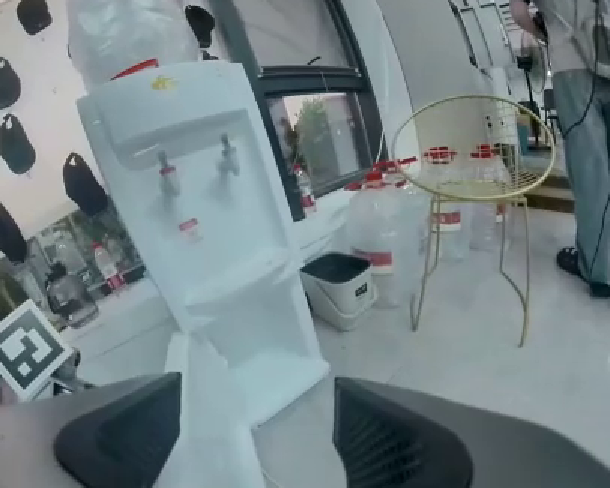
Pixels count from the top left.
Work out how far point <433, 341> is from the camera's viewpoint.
70.4 centimeters
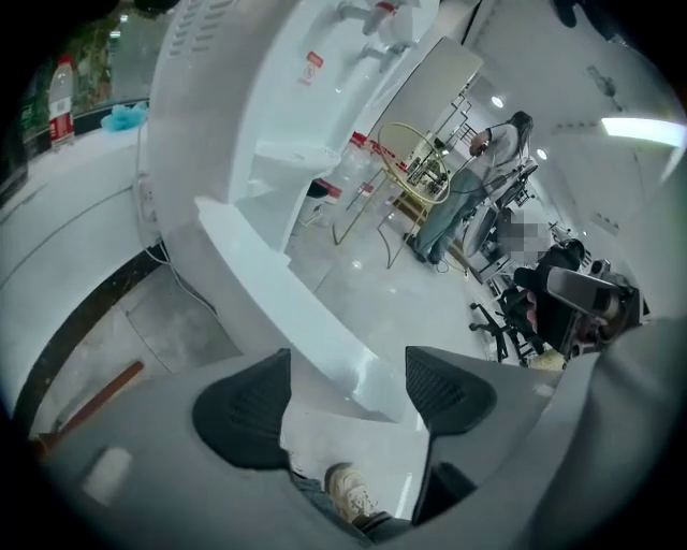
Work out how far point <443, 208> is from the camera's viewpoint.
111.0 centimeters
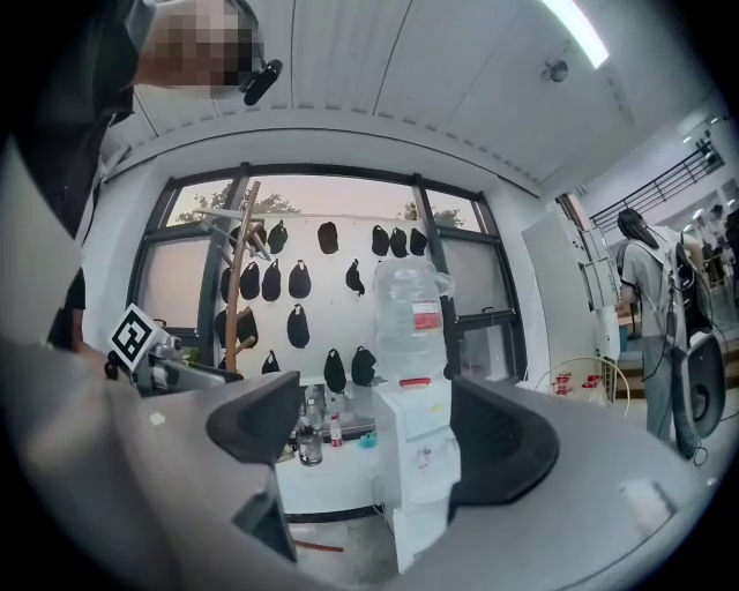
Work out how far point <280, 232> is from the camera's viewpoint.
118.7 centimeters
